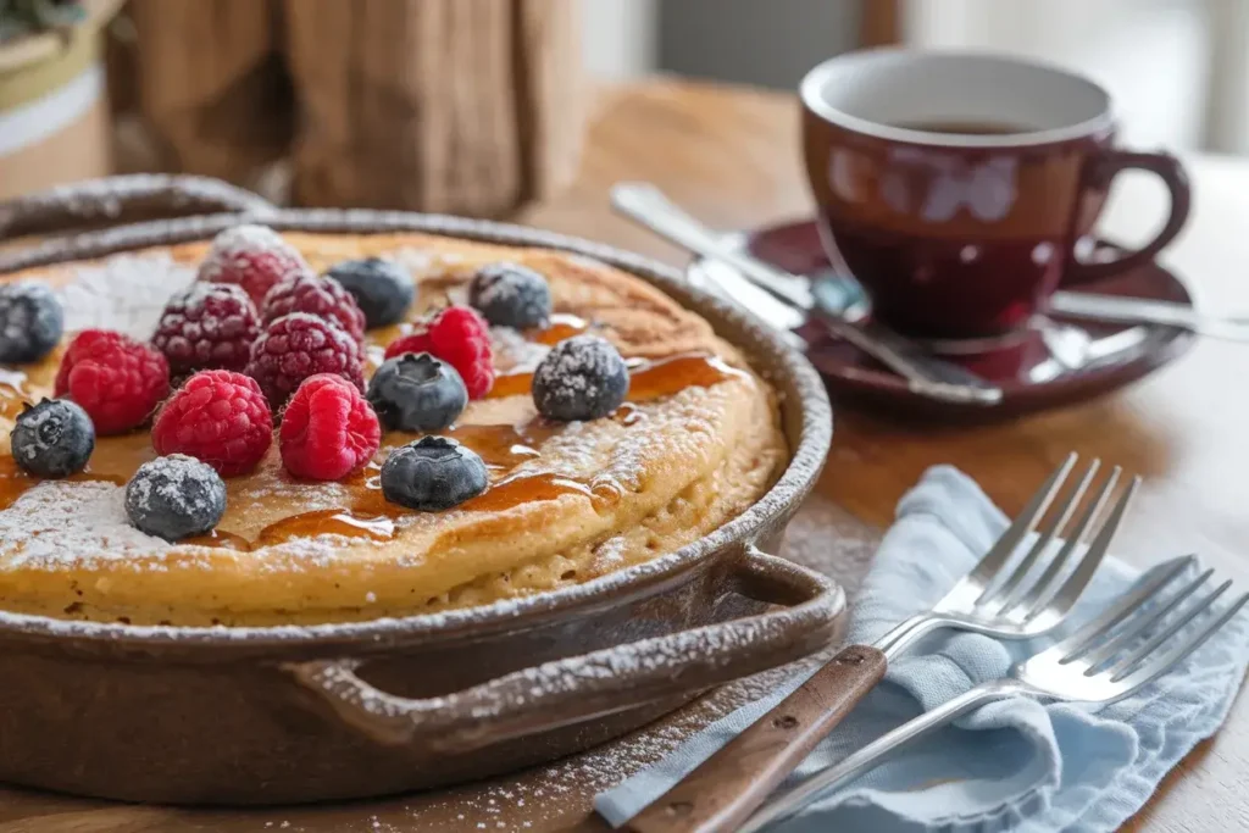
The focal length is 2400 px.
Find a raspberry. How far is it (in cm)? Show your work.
Pixel: (303, 355)
Endpoints: (248, 362), (359, 348)
Apparent size = √((359 - 248)² + (362 - 348)²) = 112 px
Actual size ≈ 2.3 cm
Depth = focal length × actual size / apparent size = 2400 × 2.3 / 112 = 49.3 cm
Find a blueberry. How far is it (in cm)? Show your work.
Pixel: (432, 475)
Endpoints: (381, 477), (484, 471)
Apparent size = √((484 - 381)² + (477 - 471)²) = 103 px
Actual size ≈ 2.0 cm
Depth = focal length × actual size / apparent size = 2400 × 2.0 / 103 = 46.6 cm
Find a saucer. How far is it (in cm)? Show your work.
Pixel: (1002, 362)
Endpoints: (690, 276), (1178, 355)
Apparent size = √((1178 - 690)² + (355 - 276)²) = 494 px
Actual size ≈ 12.9 cm
Depth = focal length × actual size / apparent size = 2400 × 12.9 / 494 = 62.7 cm
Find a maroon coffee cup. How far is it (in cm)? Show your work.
Pixel: (966, 184)
Endpoints: (804, 150), (1180, 228)
Apparent size = √((1180 - 804)² + (228 - 150)²) = 384 px
Actual size ≈ 9.9 cm
Depth = focal length × actual size / apparent size = 2400 × 9.9 / 384 = 61.9 cm
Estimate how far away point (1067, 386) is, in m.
0.594
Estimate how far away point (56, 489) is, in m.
0.470
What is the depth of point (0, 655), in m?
0.423
